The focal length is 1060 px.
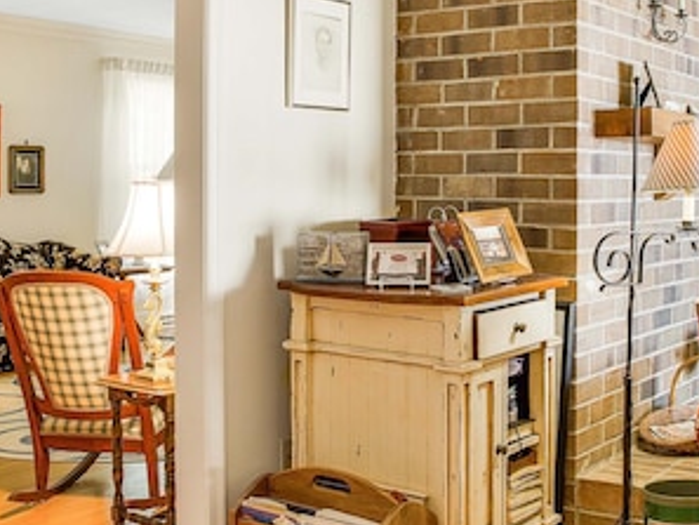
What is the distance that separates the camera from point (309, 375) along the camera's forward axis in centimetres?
324

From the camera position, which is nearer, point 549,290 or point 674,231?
point 549,290

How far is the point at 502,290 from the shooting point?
9.73 feet

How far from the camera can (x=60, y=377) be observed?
13.5ft

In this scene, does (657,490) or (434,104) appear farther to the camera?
(434,104)

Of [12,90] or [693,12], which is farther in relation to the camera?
[12,90]

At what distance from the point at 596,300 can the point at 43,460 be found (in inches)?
87.9

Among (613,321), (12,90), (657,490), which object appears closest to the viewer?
(657,490)

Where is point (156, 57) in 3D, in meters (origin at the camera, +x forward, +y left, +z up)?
(9.06, 1.61, 1.73)

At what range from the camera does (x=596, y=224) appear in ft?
11.4

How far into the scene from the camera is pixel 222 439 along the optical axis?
324 cm

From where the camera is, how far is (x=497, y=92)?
11.5ft

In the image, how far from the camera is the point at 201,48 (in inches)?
121

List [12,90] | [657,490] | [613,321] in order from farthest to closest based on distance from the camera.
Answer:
1. [12,90]
2. [613,321]
3. [657,490]

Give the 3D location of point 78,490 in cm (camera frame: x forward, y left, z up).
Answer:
(442, 106, -89)

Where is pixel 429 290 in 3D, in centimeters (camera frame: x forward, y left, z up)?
(298, -23, -8)

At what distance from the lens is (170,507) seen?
11.0 ft

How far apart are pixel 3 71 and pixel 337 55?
520 centimetres

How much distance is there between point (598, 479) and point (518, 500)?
1.26 ft

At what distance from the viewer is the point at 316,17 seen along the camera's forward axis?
341cm

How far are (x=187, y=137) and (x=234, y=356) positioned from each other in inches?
26.1

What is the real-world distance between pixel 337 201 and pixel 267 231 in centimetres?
34

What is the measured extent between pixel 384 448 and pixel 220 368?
0.54m
